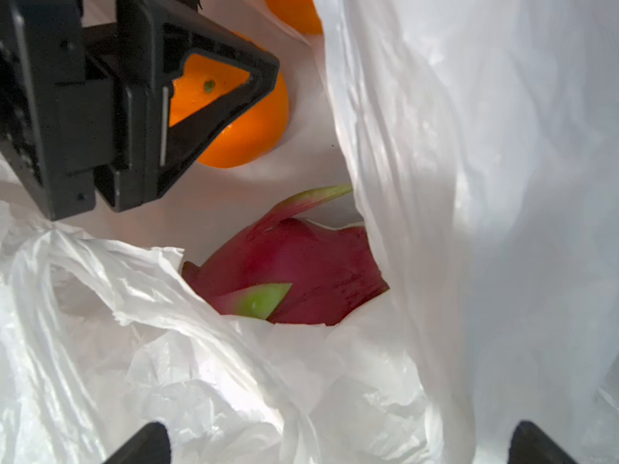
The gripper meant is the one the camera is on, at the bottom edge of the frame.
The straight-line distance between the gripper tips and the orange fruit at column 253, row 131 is sixteen centimetres.
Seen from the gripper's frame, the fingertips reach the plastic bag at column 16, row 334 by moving ten centimetres left, one centimetre up and three centimetres forward.
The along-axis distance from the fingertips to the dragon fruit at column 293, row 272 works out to nine centimetres.
